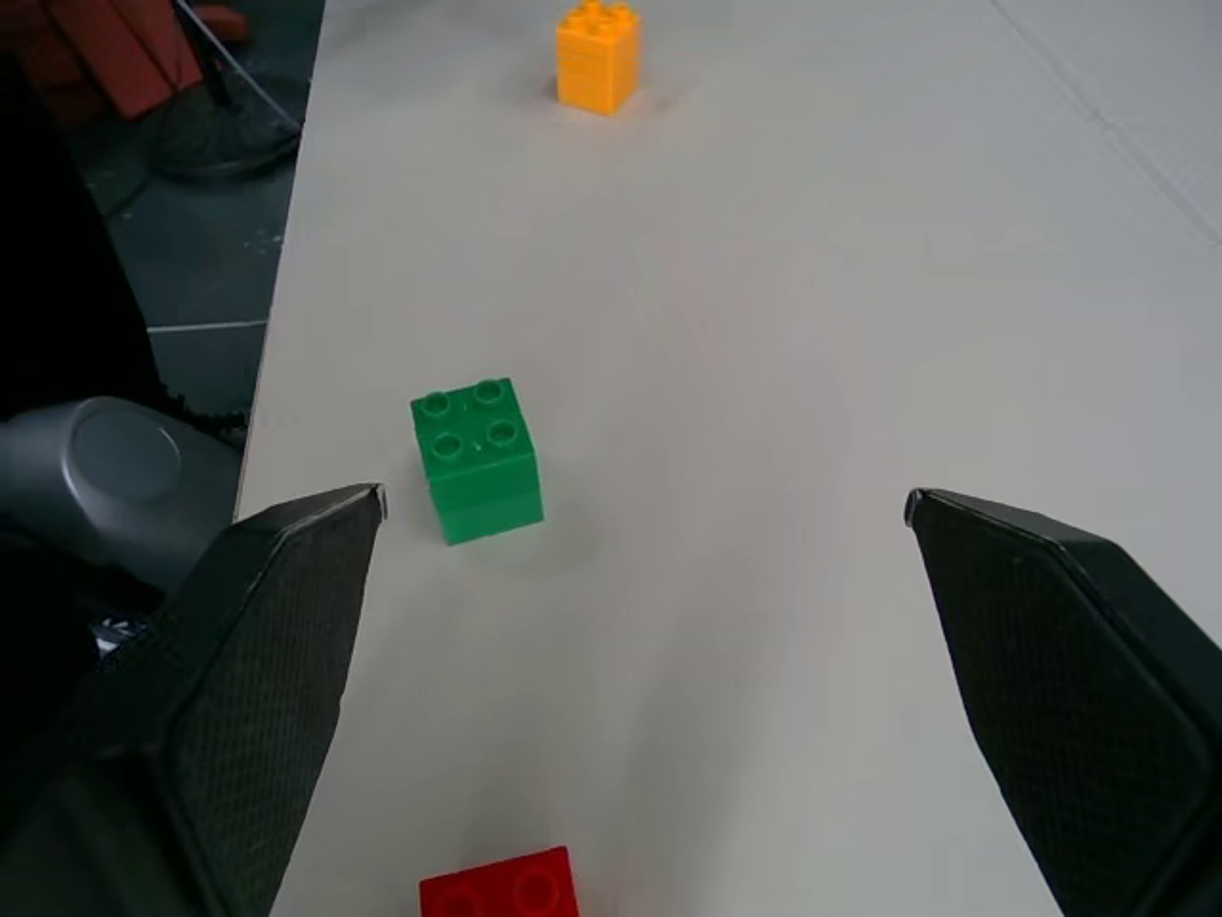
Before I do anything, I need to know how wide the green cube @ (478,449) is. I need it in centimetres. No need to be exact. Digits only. 3
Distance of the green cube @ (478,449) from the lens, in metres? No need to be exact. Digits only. 0.19
